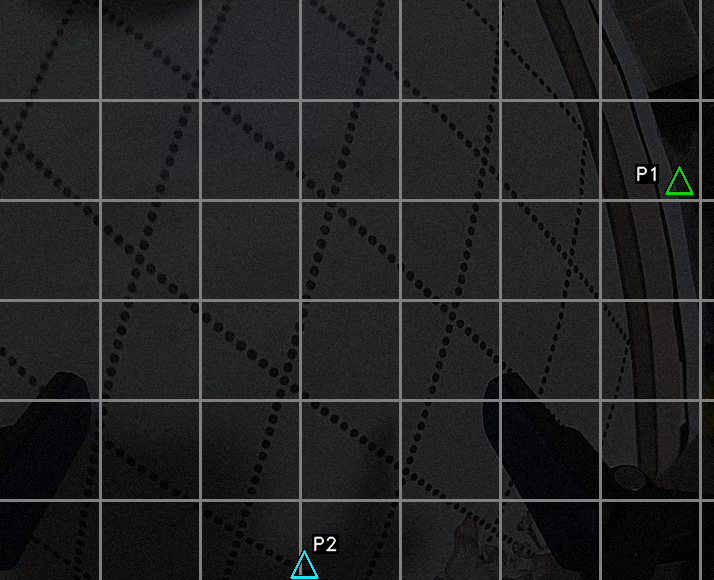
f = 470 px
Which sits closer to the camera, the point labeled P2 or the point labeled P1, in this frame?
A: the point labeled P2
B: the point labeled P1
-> A
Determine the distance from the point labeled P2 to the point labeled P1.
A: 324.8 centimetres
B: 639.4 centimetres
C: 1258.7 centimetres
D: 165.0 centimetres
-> D
